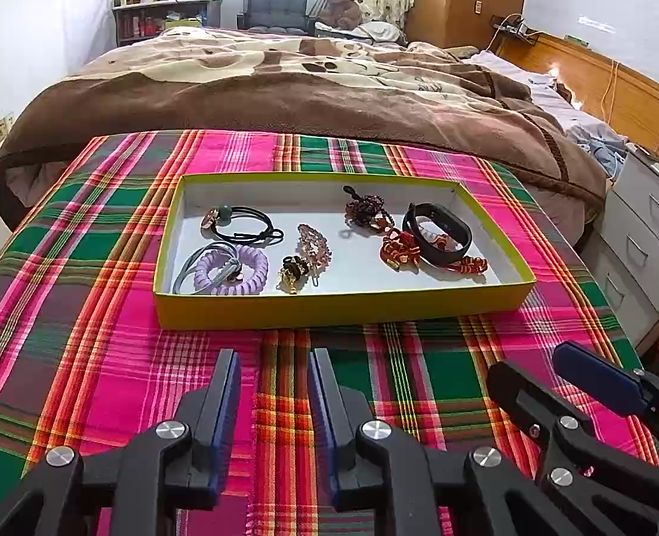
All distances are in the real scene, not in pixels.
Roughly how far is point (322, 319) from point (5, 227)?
1.429 m

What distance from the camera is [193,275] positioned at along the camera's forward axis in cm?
25.3

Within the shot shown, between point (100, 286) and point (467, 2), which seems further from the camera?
point (467, 2)

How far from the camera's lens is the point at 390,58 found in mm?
1271

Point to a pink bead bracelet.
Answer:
(314, 238)

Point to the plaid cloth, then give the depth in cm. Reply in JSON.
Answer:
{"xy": [91, 385], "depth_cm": 17.3}

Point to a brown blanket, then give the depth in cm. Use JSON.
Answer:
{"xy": [282, 86], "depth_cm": 81.4}

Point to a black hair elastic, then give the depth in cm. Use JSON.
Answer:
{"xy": [249, 223], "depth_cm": 30.8}

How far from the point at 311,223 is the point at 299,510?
23.0 cm

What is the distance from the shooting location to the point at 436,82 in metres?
1.118

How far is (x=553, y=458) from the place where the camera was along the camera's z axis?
8.5 centimetres

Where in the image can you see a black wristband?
(437, 232)

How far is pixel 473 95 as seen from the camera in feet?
3.729

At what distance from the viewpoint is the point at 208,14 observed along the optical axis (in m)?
2.054

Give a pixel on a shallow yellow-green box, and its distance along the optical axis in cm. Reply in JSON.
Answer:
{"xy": [341, 304], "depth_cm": 22.4}

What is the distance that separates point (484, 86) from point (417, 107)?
593 millimetres

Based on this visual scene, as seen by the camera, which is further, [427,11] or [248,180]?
[427,11]

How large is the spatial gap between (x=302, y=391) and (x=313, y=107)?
69.8 centimetres

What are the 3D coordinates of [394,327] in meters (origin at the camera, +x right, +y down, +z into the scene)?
(0.046, 0.041, 0.249)

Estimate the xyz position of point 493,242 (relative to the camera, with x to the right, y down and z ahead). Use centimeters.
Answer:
(15.2, -2.2, 31.4)

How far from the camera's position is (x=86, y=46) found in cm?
157.8

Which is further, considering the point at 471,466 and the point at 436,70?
the point at 436,70

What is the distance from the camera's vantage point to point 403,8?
7.482 feet
